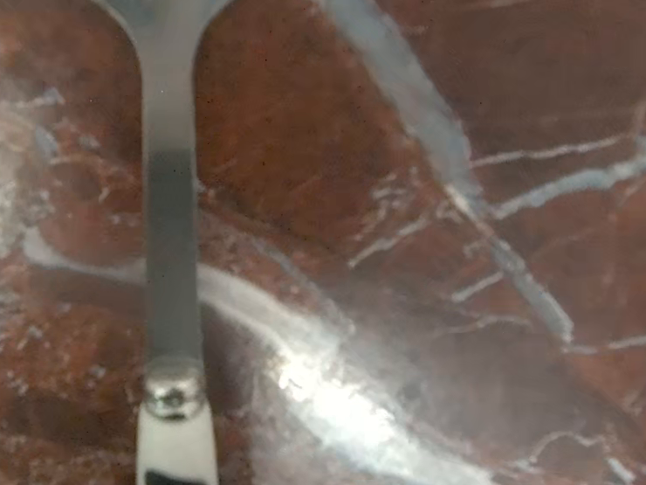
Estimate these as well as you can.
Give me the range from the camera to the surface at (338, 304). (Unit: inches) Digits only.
3.3

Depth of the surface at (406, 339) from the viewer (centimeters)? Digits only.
8.9

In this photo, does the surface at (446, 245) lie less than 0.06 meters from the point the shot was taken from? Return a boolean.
false

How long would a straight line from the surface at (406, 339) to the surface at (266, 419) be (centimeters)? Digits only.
2.3

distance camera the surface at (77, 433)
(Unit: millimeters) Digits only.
85

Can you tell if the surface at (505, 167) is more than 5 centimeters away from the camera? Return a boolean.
true

